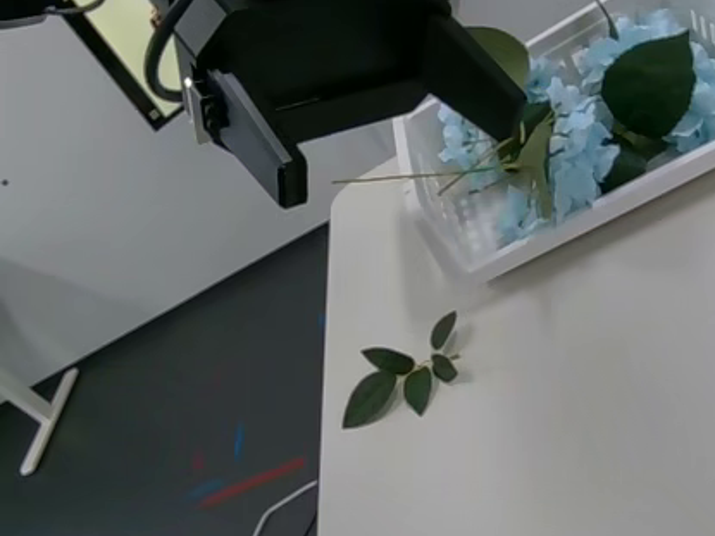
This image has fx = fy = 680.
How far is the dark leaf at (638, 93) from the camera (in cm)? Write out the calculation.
True size ≈ 8.1 cm
Opposite edges: (607, 101), (695, 79)
Size in the image = √((695 - 607)² + (101 - 79)²) = 91 px
Depth = focal length × true size / size in the image = 680 × 8.1 / 91 = 60.5 cm
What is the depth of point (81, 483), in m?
2.570
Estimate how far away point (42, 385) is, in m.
3.355
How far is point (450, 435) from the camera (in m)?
0.620
